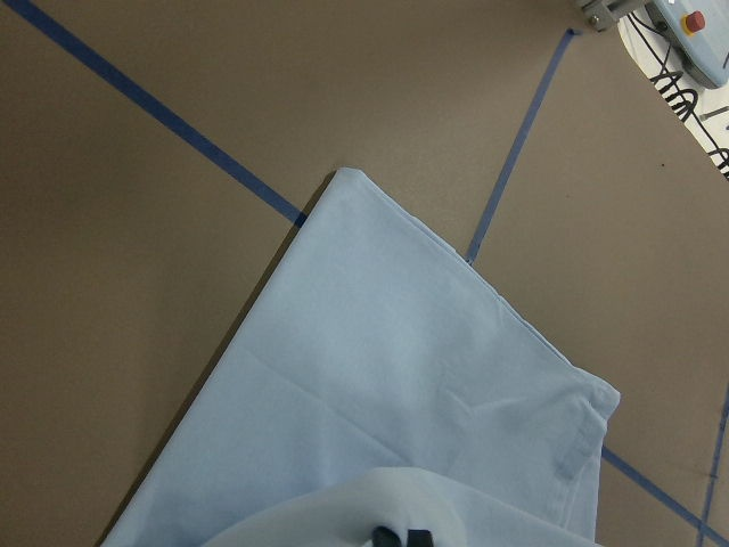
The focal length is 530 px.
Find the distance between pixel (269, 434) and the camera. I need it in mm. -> Approximately 324 millimeters
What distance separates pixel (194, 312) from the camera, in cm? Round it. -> Approximately 31 centimeters
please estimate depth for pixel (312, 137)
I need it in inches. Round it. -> Approximately 14 inches
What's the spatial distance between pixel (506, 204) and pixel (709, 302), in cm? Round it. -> Approximately 33 centimeters
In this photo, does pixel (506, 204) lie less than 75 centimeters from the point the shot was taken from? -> Yes
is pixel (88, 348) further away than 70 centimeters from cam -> No
